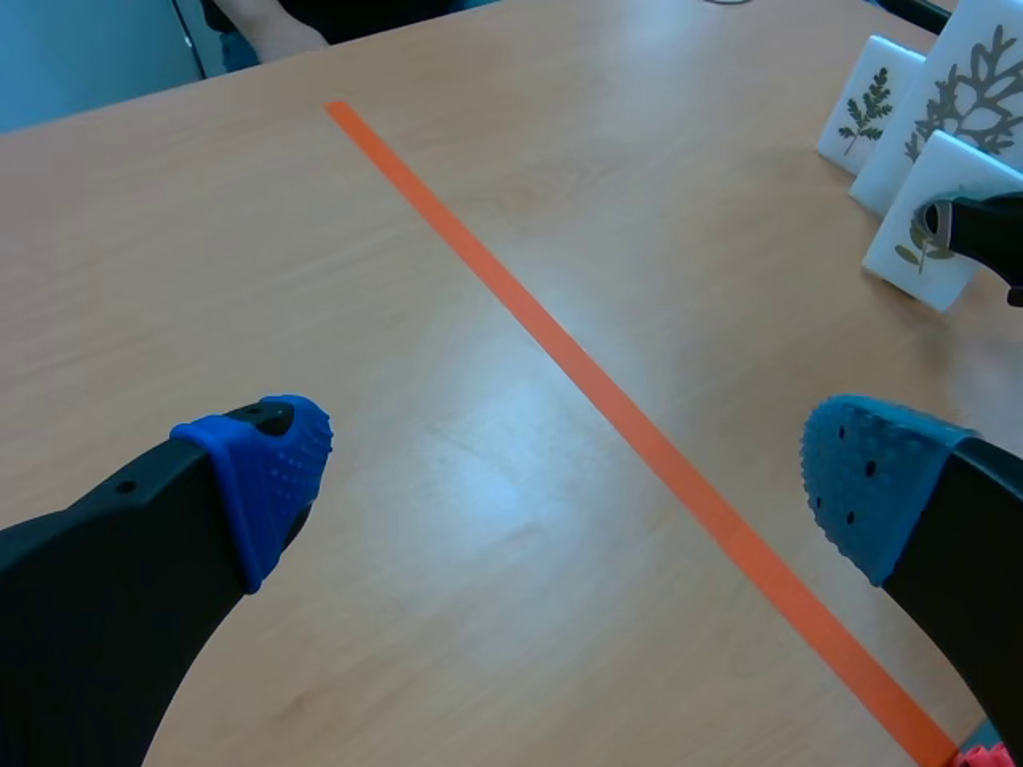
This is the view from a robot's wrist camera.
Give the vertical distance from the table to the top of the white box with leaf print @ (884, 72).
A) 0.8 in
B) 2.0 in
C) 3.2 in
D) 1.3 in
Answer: C
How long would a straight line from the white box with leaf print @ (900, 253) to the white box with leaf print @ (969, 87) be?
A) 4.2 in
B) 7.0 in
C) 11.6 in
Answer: A
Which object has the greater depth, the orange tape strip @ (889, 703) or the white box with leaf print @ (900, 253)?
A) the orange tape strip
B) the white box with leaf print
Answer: B
